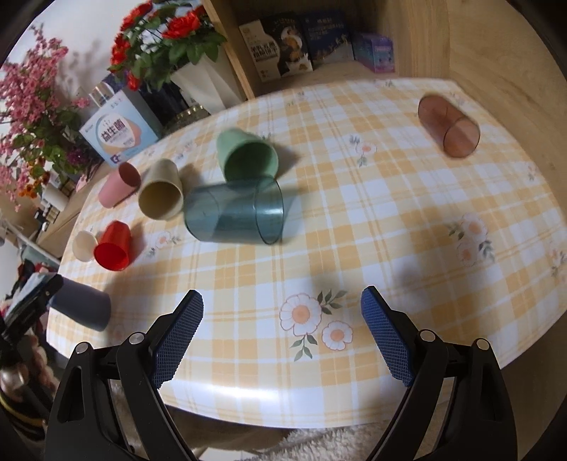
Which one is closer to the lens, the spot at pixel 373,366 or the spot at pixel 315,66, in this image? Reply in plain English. The closer one is the spot at pixel 373,366.
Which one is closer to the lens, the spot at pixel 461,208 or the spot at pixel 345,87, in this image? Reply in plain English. The closer one is the spot at pixel 461,208.
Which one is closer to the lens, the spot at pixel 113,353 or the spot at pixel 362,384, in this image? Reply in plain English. The closer one is the spot at pixel 113,353.
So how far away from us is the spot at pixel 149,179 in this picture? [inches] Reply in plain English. Depth: 11 in.
